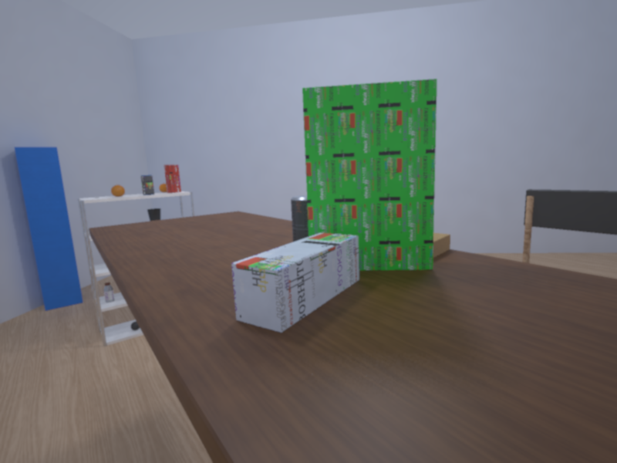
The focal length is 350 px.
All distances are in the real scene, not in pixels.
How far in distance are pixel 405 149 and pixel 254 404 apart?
0.428 m

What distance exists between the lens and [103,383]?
5.544 ft

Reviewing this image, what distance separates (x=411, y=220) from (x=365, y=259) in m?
0.098

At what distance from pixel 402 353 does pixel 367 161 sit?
320 mm

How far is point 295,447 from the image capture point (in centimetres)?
22.0

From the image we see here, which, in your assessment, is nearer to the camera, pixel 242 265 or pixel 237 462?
pixel 237 462

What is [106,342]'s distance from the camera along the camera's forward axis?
2055 millimetres

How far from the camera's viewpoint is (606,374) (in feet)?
0.918

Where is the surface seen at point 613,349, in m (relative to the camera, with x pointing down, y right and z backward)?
(0.107, 0.278, -0.316)

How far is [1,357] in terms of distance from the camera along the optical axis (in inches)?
77.81

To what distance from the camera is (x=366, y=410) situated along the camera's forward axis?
25.0cm

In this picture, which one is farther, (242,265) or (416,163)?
(416,163)

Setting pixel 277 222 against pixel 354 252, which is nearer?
pixel 354 252

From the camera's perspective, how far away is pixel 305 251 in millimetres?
440

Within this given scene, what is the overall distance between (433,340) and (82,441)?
5.101 ft

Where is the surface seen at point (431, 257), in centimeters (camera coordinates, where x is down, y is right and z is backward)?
(4.2, 20.2, -57.0)

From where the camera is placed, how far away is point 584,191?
141.0 centimetres
